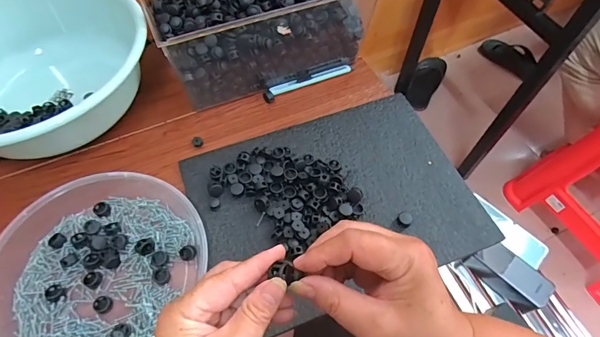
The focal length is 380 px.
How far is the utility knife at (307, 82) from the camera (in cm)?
59.1
